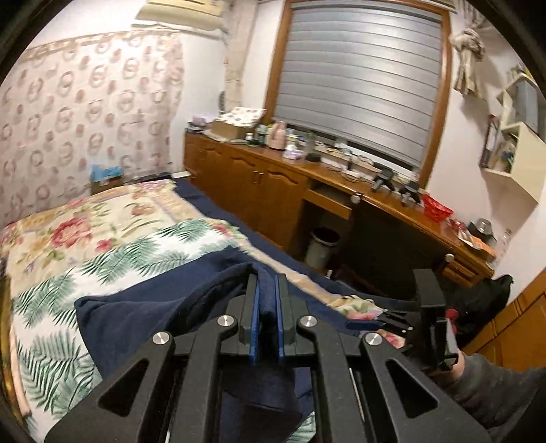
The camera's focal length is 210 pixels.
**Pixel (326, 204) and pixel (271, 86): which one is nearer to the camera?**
pixel (326, 204)

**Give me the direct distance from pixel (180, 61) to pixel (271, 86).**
approximately 3.1 ft

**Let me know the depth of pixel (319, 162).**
approximately 5.0 ft

